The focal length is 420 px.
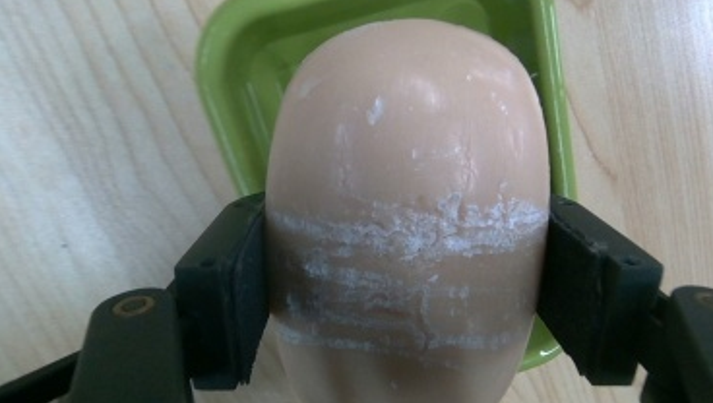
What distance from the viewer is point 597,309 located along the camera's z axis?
0.070 metres

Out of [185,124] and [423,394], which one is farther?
[185,124]

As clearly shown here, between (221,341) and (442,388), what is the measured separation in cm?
4.3

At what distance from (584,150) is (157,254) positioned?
16.3cm

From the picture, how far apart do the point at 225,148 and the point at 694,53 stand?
0.173m

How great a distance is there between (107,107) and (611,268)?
0.144 metres

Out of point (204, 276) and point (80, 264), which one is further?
point (80, 264)

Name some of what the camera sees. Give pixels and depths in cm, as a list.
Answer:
- green dish [247,64]: 11.7 cm

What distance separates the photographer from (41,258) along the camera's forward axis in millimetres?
146

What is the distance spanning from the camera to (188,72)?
0.136 m

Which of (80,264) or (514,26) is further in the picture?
(80,264)

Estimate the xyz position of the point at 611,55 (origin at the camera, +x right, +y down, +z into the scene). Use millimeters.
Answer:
(94, -54, 151)

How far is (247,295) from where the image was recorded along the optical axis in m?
0.076

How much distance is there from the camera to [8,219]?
14.1 cm

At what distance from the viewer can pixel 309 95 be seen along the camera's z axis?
0.076m

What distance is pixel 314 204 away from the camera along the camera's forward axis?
0.075 meters

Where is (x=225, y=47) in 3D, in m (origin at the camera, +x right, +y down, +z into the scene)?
(-0.031, -0.036, 0.101)

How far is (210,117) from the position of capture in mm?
106
